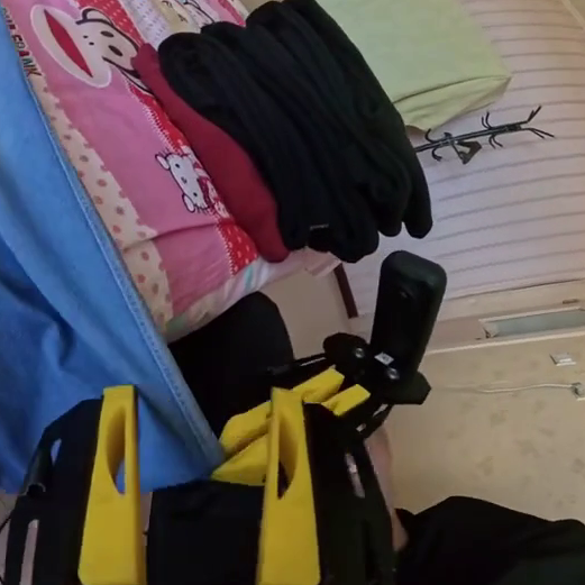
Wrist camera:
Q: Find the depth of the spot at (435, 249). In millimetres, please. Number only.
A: 2510
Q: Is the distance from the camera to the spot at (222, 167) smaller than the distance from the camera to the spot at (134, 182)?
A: no
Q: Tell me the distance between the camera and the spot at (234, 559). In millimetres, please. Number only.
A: 249
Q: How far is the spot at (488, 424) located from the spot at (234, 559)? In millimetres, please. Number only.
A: 1022
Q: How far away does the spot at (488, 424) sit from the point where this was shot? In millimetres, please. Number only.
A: 941
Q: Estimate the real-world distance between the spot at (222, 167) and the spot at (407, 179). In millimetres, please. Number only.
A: 233
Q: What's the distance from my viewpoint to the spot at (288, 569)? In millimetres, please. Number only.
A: 51
